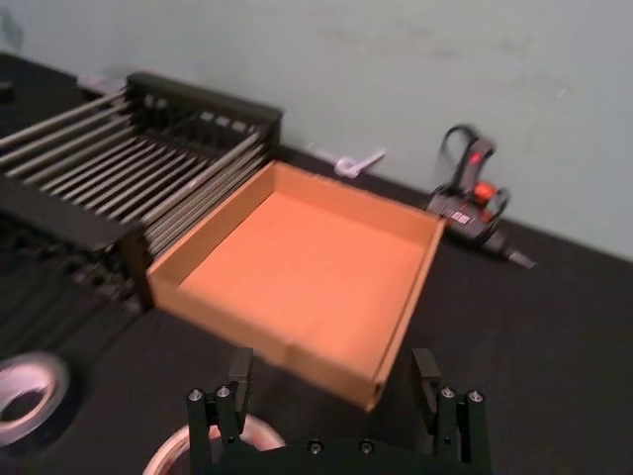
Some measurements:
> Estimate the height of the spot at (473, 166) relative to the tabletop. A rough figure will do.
70 millimeters
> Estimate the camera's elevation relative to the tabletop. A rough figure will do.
274 millimeters
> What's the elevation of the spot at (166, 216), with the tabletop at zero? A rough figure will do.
61 millimeters
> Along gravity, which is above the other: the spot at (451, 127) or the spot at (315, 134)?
The spot at (451, 127)
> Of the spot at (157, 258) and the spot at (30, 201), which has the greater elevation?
The spot at (30, 201)
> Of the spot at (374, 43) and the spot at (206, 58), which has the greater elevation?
The spot at (374, 43)
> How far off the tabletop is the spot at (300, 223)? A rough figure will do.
0 millimeters
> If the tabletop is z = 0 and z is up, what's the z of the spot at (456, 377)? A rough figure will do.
0 millimeters
